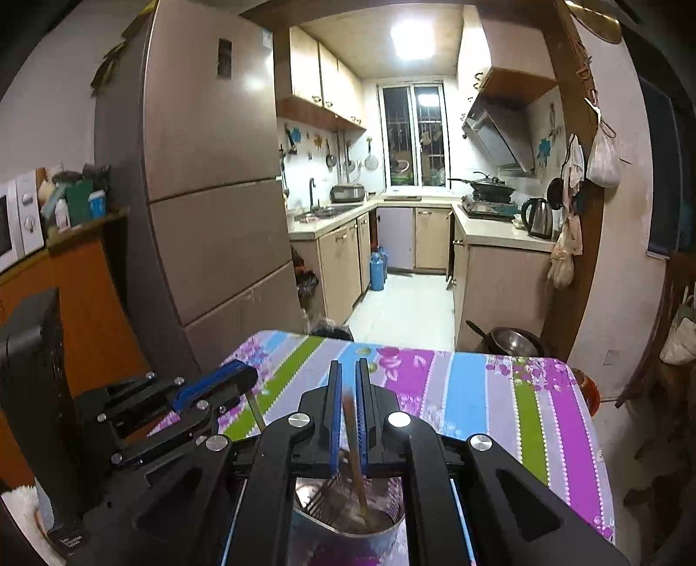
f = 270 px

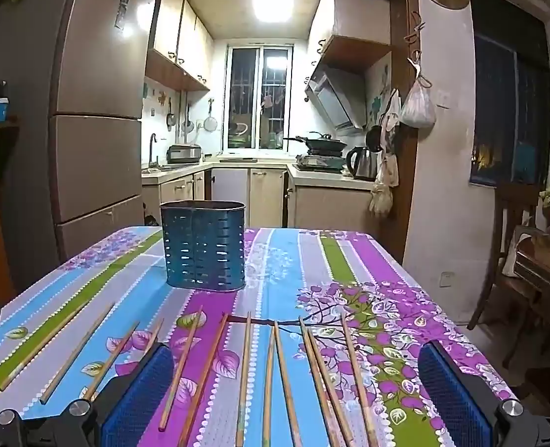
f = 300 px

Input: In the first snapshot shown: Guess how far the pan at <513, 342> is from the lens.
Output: About 1.209 m.
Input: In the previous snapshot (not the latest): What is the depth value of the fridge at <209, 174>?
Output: About 0.649 m.
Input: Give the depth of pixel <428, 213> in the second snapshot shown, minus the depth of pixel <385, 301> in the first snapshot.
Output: -0.947 m.
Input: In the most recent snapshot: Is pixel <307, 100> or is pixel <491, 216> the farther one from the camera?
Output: Pixel <307, 100>.
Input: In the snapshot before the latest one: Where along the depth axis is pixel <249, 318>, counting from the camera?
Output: About 0.889 m.
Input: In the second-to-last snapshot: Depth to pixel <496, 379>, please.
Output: About 0.440 m.
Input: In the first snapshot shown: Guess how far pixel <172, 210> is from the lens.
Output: About 0.565 m.
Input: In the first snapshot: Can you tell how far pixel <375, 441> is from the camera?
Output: About 0.070 m.
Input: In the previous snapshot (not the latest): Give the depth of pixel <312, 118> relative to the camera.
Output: About 1.951 m.
